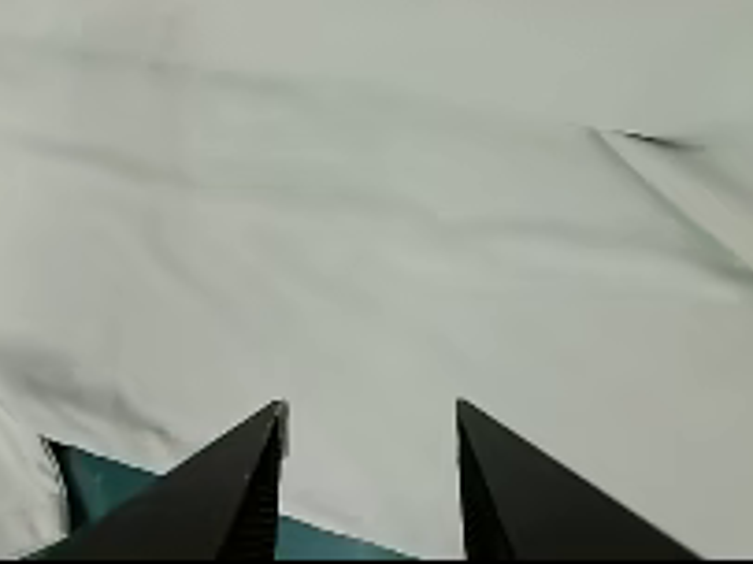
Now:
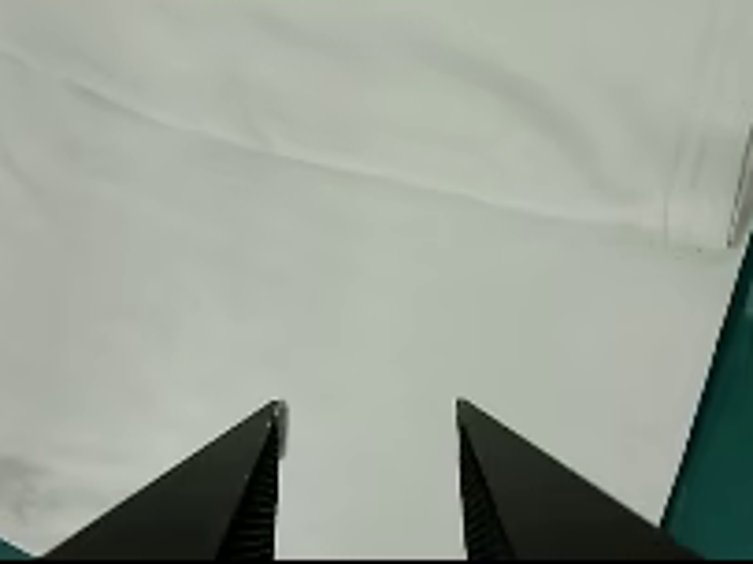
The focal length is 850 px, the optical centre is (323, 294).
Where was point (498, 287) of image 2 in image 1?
[584, 303]
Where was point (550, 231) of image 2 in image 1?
[633, 247]
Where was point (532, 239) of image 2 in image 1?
[615, 255]
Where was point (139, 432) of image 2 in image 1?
hidden
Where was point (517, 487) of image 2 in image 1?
on the gripper
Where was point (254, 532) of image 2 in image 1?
on the gripper
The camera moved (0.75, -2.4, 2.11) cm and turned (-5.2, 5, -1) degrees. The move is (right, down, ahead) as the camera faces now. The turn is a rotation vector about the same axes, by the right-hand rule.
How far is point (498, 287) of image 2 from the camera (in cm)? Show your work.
Match in image 1: (584, 303)
Lens distortion: small
Corrected for the turn = (584, 303) rotated by (5.2, -5, 1) degrees = (506, 230)
Shift in y = 230 - 287 = -57 px
Pixels from centre = 230 - 294 = -64 px
Depth = (focal length * move down - pixels from centre * move ahead) / shift = (850 * (-2.4) - (-64) * 2.11) / (-57) = (-2040 - (-135.04)) / (-57) = -1904.96 / (-57) = 33.4 cm
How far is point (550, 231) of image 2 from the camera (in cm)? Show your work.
Match in image 1: (633, 247)
Lens distortion: small
Corrected for the turn = (633, 247) rotated by (5.2, -5, 1) degrees = (555, 176)
Shift in y = 176 - 231 = -55 px
Pixels from centre = 176 - 294 = -118 px
Depth = (focal length * move down - pixels from centre * move ahead) / shift = (850 * (-2.4) - (-118) * 2.11) / (-55) = (-2040 - (-248.98)) / (-55) = -1791.02 / (-55) = 32.6 cm
